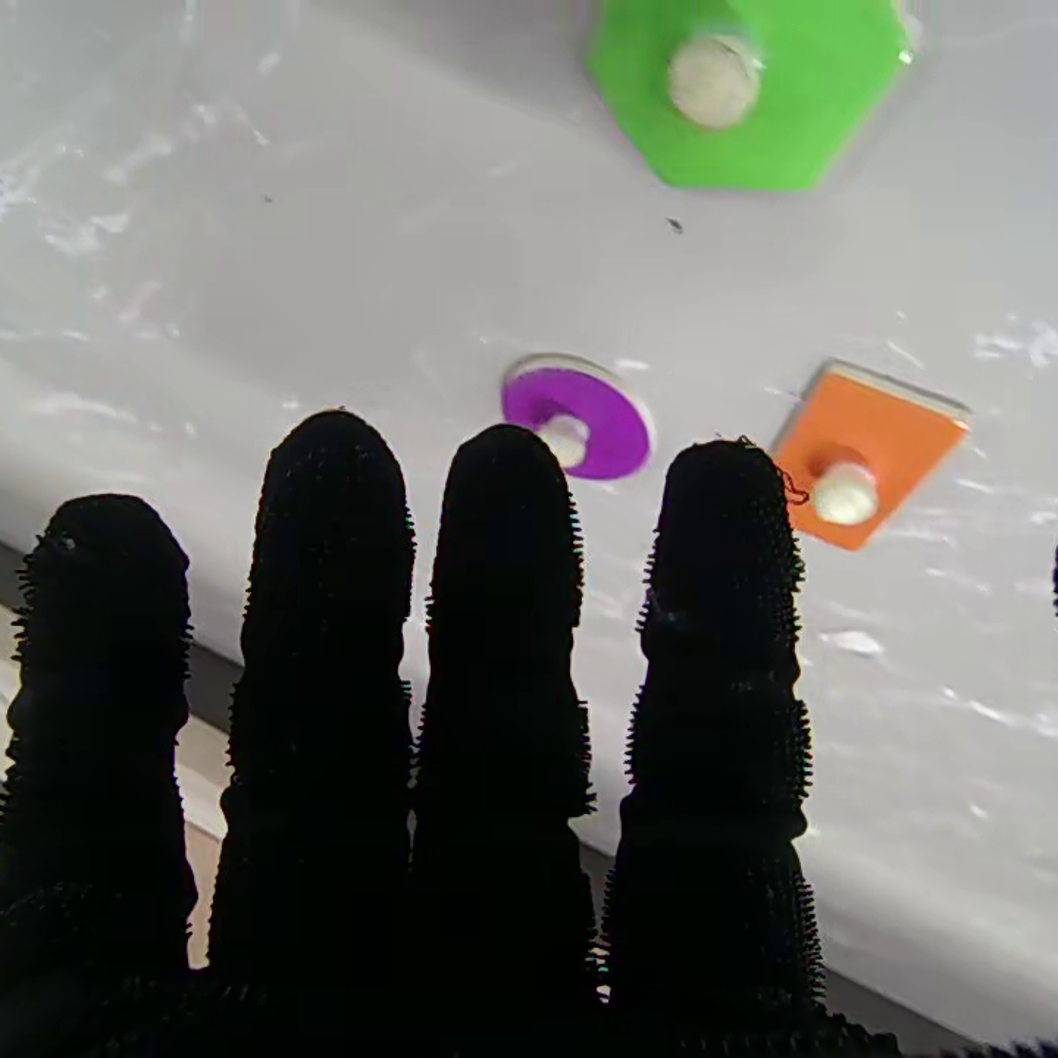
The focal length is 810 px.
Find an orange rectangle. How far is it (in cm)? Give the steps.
Position in the image: (861, 456)
Edge pixels: (791, 411), (914, 490)
Size in the image = √((914 - 791)² + (490 - 411)²) = 146 px
True size ≈ 3.3 cm
Distance = focal length · true size / size in the image = 810 · 3.3 / 146 = 18.3 cm
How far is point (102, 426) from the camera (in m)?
0.356
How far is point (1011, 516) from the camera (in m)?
0.180
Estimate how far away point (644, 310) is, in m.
0.178
